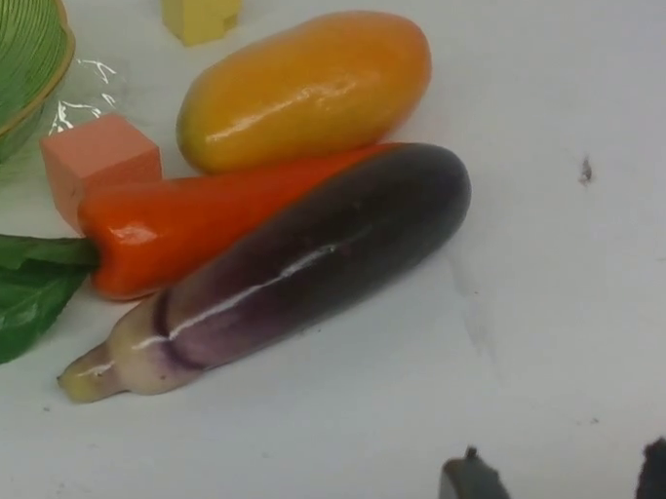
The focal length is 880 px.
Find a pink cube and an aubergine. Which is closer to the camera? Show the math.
Pink cube: at (98, 154), depth: about 34.5 cm
Aubergine: at (380, 214), depth: about 30.4 cm
Depths: 30.4 < 34.5
Answer: aubergine
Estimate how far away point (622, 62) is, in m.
0.439
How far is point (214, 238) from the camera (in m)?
0.317
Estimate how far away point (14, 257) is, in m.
0.295
